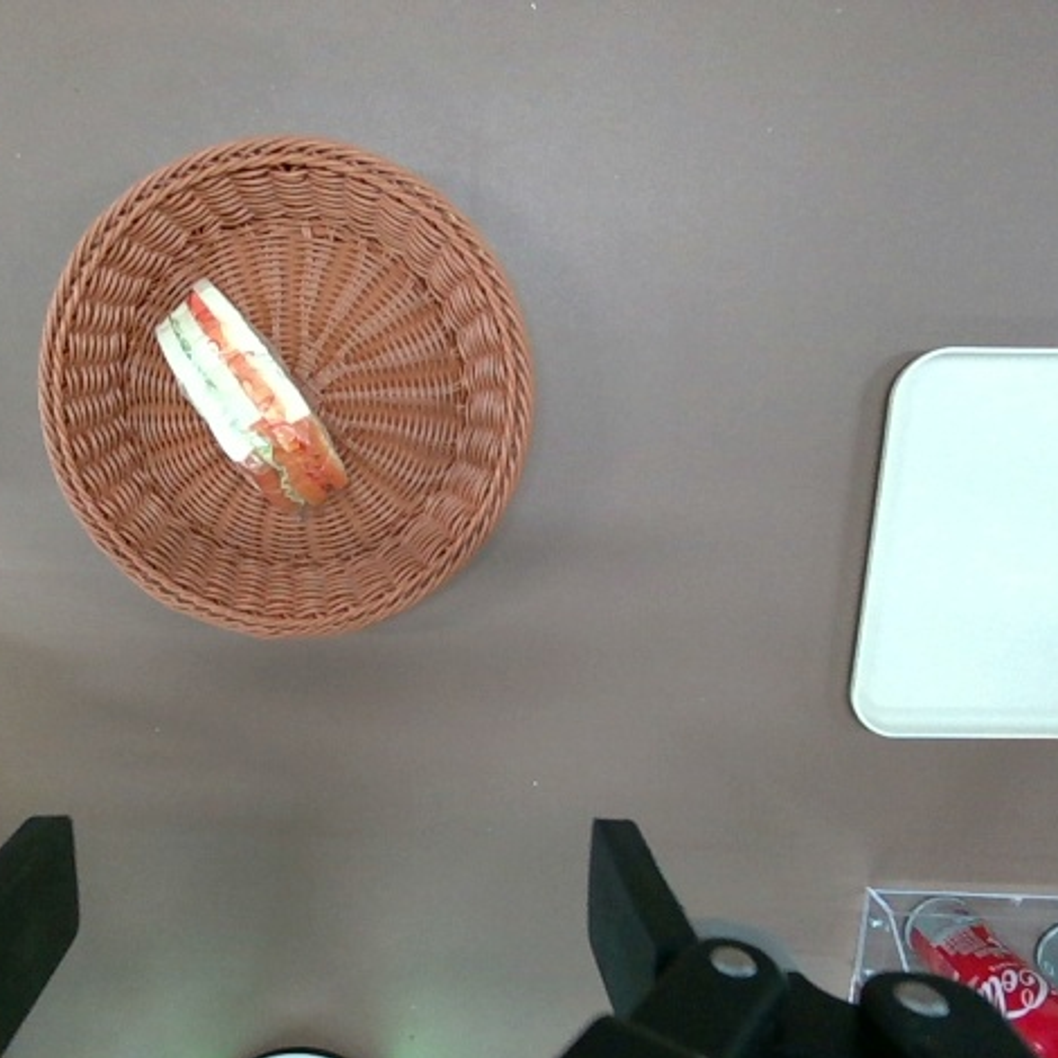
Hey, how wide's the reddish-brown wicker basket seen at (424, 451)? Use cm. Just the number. 29
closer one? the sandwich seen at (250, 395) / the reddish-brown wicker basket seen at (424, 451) sandwich
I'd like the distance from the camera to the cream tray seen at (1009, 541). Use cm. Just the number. 58
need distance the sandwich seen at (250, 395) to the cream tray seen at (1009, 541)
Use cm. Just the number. 51
